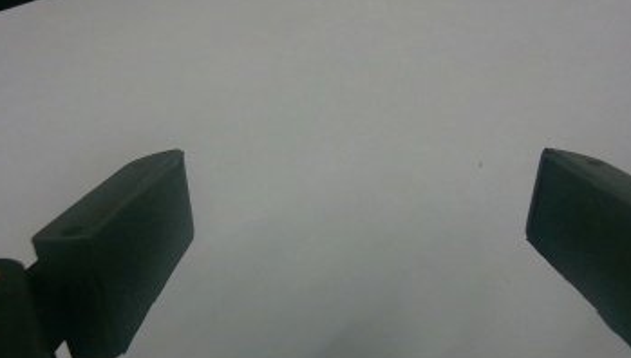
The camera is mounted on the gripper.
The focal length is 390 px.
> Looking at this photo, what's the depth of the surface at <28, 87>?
26.3 cm
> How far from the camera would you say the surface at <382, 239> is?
16.0 cm
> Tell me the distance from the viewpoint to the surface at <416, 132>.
19.8 cm
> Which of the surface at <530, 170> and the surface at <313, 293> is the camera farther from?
The surface at <530, 170>
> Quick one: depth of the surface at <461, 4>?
27.9 cm
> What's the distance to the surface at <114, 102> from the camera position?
24.3 cm
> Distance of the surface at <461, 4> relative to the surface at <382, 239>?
20.8 cm
